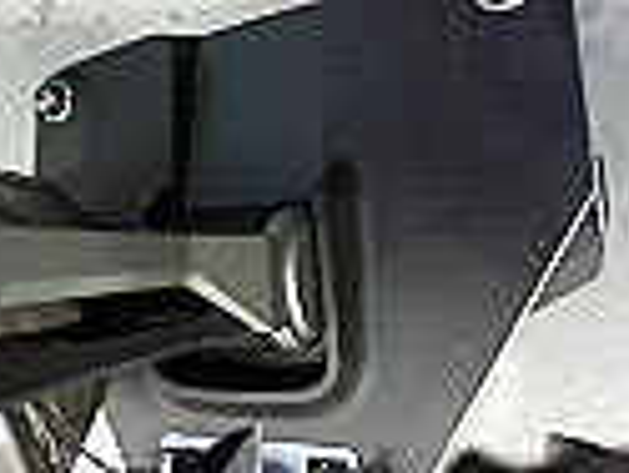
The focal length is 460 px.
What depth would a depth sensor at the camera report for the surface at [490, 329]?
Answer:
0.374 m.
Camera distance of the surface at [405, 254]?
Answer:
0.411 m.
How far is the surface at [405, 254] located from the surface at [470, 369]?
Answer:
0.114 m.
